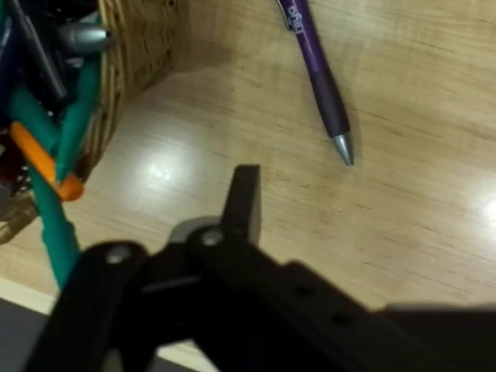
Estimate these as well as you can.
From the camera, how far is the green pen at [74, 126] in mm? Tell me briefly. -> About 172 millimetres from the camera.
